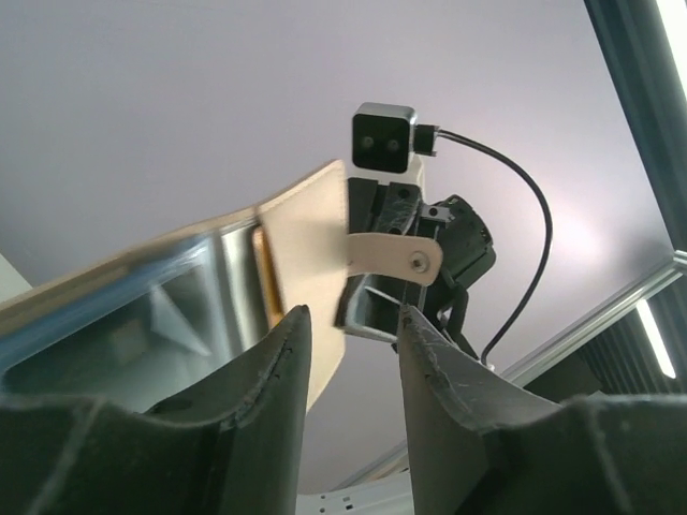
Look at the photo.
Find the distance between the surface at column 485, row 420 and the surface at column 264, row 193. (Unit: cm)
67.2
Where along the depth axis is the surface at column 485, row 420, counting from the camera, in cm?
6.3
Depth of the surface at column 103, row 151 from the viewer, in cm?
64.8
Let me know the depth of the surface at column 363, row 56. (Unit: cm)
68.6
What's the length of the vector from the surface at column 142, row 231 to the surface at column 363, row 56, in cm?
41.7
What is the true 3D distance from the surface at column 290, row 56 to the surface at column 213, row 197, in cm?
23.5
